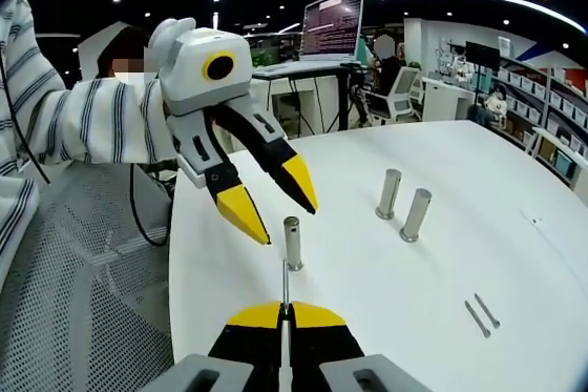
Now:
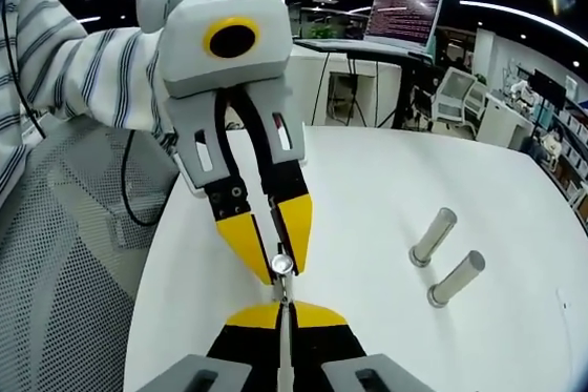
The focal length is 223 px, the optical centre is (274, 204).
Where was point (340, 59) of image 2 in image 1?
[281, 81]
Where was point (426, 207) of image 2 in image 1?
[380, 180]
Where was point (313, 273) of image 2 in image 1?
[309, 242]
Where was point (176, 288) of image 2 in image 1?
[206, 282]
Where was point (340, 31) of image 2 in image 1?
[274, 53]
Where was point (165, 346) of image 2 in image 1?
[211, 329]
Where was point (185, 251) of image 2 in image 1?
[203, 255]
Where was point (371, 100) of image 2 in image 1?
[315, 111]
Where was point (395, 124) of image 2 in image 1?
[341, 126]
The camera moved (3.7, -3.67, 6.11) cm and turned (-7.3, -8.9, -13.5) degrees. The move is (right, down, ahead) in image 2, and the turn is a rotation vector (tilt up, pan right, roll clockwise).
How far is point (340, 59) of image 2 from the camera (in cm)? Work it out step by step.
In image 1: (281, 81)
Lens distortion: too large to triangulate
Depth ≈ 139.2 cm
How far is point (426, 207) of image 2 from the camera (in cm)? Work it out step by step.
In image 1: (380, 180)
Lens distortion: too large to triangulate
Depth ≈ 24.3 cm
